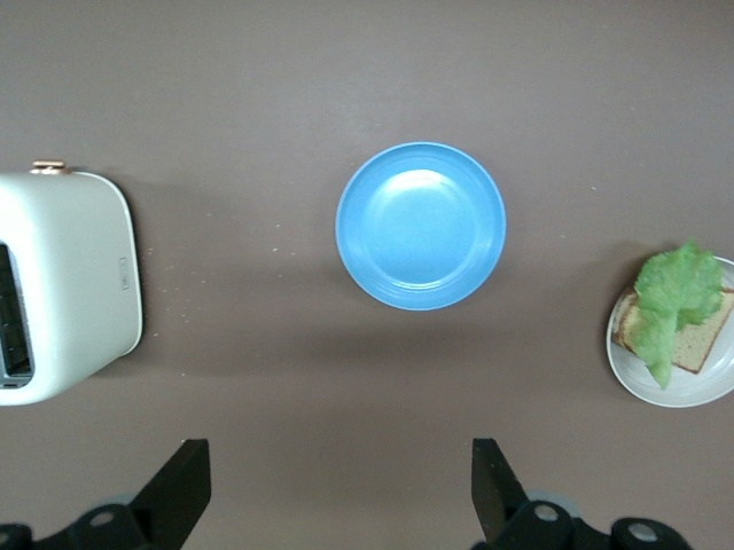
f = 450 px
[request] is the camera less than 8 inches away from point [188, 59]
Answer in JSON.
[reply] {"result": false}
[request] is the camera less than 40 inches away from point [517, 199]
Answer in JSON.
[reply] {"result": true}
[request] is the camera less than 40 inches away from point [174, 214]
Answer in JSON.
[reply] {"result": true}
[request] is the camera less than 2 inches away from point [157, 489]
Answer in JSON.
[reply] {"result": false}
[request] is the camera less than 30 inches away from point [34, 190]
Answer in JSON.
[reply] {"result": true}
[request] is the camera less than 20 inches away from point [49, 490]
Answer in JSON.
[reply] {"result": false}
